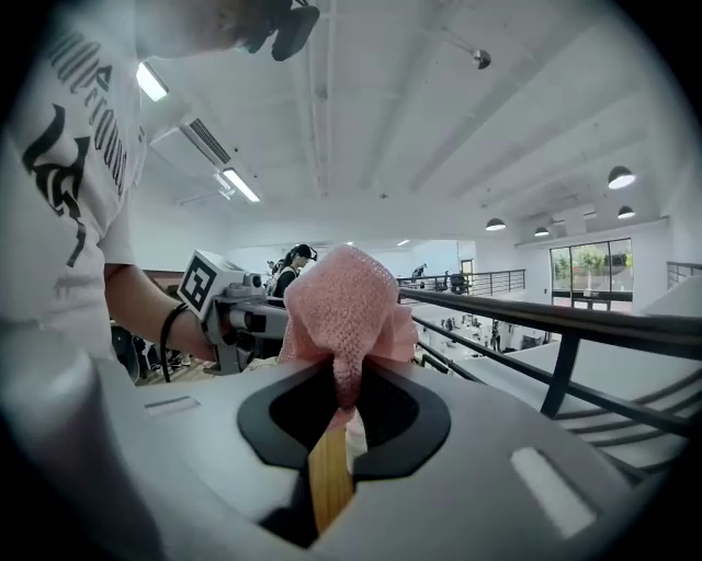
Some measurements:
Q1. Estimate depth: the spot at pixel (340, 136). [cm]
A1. 243.8 cm.

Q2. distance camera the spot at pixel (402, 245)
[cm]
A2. 519.0 cm.

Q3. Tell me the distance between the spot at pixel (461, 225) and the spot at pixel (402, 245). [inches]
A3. About 82.2 in apart.

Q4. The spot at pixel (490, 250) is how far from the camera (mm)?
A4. 4798 mm from the camera.

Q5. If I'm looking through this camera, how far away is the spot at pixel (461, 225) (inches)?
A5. 184.0 in or so.

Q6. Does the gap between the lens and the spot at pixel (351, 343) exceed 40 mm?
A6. Yes.

